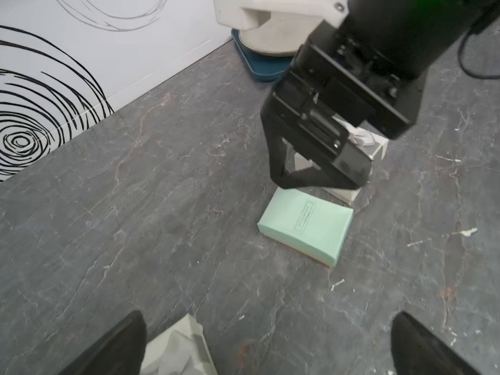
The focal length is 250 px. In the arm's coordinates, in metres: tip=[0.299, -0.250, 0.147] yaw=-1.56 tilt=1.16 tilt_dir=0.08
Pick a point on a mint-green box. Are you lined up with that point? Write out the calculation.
Mint-green box: at (303, 222)
Where the gripper would land if it went straight down: (298, 360)
Gap right in the picture ≈ 0.014 m
Gap up in the picture ≈ 0.100 m
Picture right, in the arm's axes = (cos(yaw), sin(yaw)) = (cos(-1.56), sin(-1.56)) = (0.011, -1.000)
Picture up, in the arm's axes = (-sin(yaw), cos(yaw)) = (1.000, 0.011)
Move = gap right × picture right + gap up × picture up = 0.014 × (0.011, -1.000) + 0.100 × (1.000, 0.011) = (0.100, -0.013) m
New position = tip + move = (0.299, -0.250) + (0.100, -0.013) = (0.399, -0.263) m
Distance to move = √(0.100² + (-0.013)²) = 0.101 m
Lined up (within 0.02 m)? 0.101 ≥ 0.02, so no
